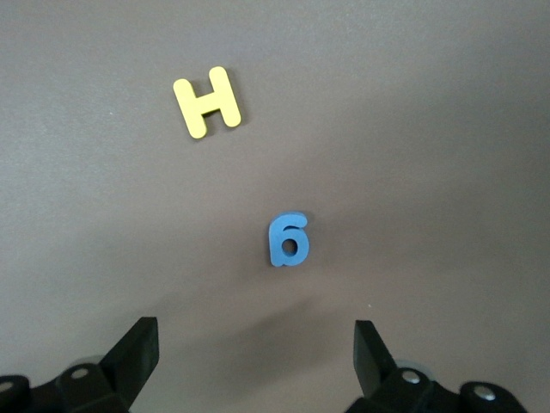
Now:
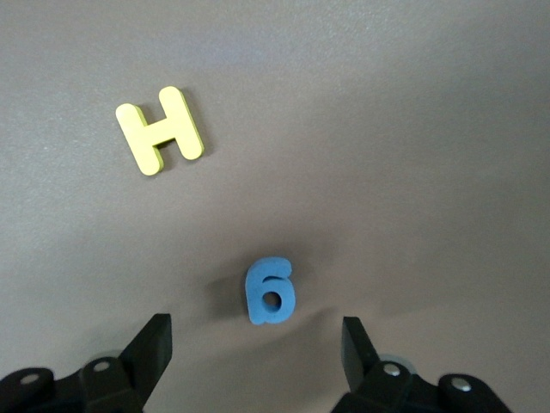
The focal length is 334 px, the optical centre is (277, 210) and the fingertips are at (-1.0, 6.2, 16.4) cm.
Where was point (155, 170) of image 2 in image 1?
[202, 134]
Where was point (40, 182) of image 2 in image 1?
[104, 142]
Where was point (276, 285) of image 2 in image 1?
[294, 233]
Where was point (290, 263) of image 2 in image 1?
[306, 217]
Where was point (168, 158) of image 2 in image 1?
[211, 126]
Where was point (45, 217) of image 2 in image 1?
[105, 172]
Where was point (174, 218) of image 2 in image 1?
[212, 176]
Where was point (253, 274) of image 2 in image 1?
[276, 224]
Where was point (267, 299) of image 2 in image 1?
[286, 245]
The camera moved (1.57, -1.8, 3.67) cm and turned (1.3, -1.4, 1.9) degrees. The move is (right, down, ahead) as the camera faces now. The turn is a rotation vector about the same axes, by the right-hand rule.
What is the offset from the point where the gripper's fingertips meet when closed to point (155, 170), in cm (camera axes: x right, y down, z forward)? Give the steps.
Same point in image 1: (202, 134)
Lens distortion: small
With the camera's turn undone = (202, 134) rotated by (-1.3, 1.4, -1.9) degrees = (209, 145)
Disparity in x = 209 − 155 = 54 px
Pixels from centre = 209 − 277 = -68 px
Depth = (focal length × move right − pixels from centre × move ahead) / disparity = (334 × 1.57 − (-68) × 3.67) / 54 = (524.38 − (-249.56)) / 54 = 773.94 / 54 = 14.3 cm
Right of the camera = (x − centre x) × depth / focal length = (155 − 277) × 14.3 / 334 = -5.2 cm
Down from the camera = (y − centre y) × depth / focal length = (170 − 210) × 14.3 / 334 = -1.7 cm
Offset = (right, down, depth) − fingertips = (-5.2, -1.7, 14.3) − (-1.0, 6.2, 16.4) = (-4.2, -7.9, -2.1) cm
Would the fingertips close on that exact spot? no
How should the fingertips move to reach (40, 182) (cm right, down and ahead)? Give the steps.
Same point in image 1: (104, 142)
Lens distortion: small
With the camera's turn undone = (104, 142) rotated by (-1.3, 1.4, -1.9) degrees = (113, 156)
Disparity in x = 113 − 40 = 73 px
Pixels from centre = 113 − 277 = -164 px
Depth = (focal length × move right − pixels from centre × move ahead) / disparity = (334 × 1.57 − (-164) × 3.67) / 73 = (524.38 − (-601.88)) / 73 = 1126.26 / 73 = 15.4 cm
Right of the camera = (x − centre x) × depth / focal length = (40 − 277) × 15.4 / 334 = -10.9 cm
Down from the camera = (y − centre y) × depth / focal length = (182 − 210) × 15.4 / 334 = -1.3 cm
Offset = (right, down, depth) − fingertips = (-10.9, -1.3, 15.4) − (-1.0, 6.2, 16.4) = (-9.9, -7.5, -1.0) cm
Would the fingertips close on that exact spot? no
